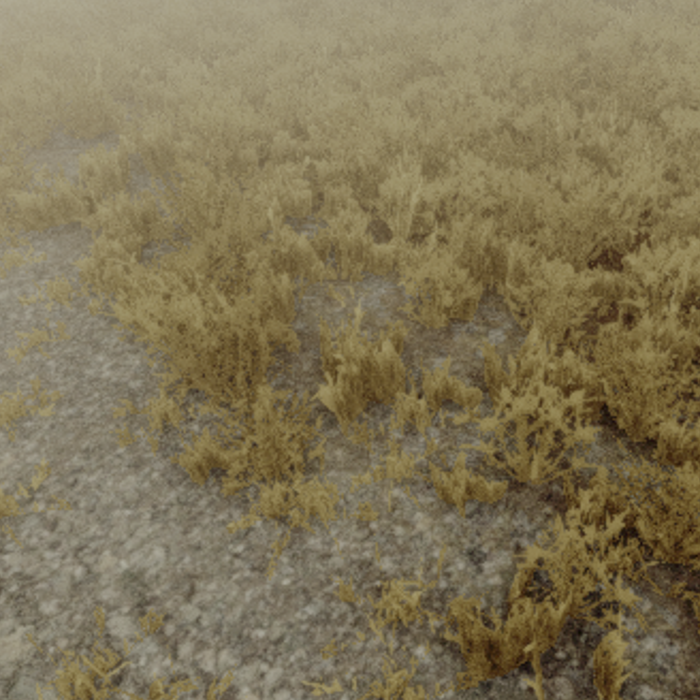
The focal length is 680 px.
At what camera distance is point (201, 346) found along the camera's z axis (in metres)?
3.57

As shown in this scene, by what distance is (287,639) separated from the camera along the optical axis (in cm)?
285

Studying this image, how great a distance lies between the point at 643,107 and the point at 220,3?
6.85 m

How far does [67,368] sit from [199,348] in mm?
1327

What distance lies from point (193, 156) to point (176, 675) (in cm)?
487

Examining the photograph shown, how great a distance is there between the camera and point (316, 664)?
2.75 m

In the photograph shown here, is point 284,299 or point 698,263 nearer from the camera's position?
point 698,263

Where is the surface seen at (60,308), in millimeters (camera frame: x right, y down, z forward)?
(-1913, -296, 5052)

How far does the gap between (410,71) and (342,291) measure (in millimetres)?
4792

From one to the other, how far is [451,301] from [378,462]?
108cm

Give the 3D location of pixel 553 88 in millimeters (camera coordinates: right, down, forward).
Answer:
(2113, -2697, 6691)

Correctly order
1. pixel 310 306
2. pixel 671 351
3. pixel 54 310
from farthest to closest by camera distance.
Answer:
pixel 54 310 > pixel 310 306 > pixel 671 351

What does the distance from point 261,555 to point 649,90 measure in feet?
20.4

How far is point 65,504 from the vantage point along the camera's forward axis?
3576mm

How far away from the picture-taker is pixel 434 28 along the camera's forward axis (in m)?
9.26

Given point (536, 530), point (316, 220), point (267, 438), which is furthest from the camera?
point (316, 220)

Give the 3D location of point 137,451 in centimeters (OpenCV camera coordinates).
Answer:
(-107, 52, 383)

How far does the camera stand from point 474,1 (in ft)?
33.7

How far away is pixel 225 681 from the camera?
2.72m

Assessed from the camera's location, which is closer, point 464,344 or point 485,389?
point 485,389

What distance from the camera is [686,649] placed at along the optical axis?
249cm

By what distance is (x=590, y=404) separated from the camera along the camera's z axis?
3432 millimetres

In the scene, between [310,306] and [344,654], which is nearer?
[344,654]
